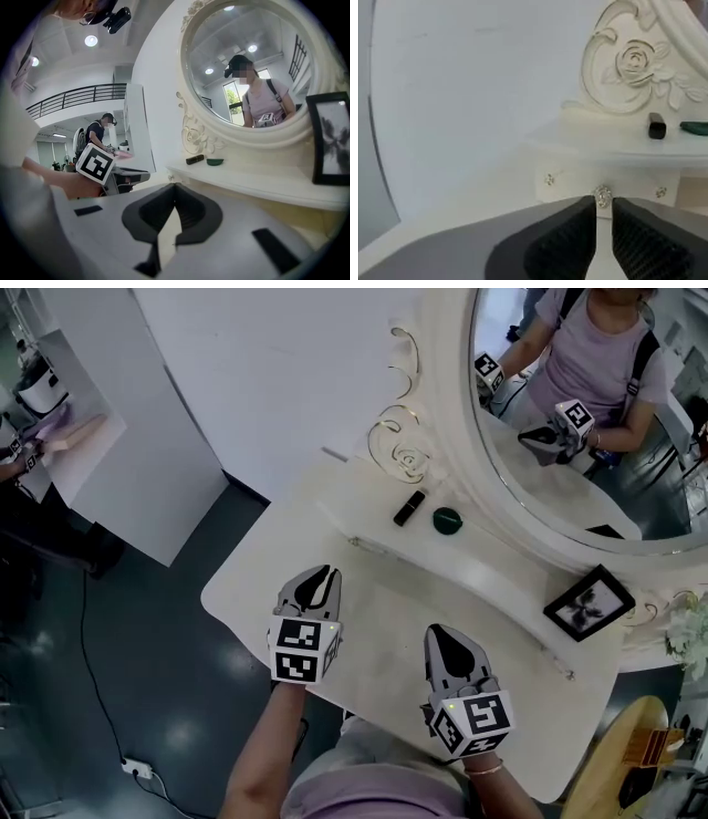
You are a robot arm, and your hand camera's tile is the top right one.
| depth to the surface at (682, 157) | 14.9 cm |
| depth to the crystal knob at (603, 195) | 19.9 cm |
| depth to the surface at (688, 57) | 19.9 cm |
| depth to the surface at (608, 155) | 17.4 cm |
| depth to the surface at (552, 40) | 32.6 cm |
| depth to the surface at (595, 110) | 28.8 cm |
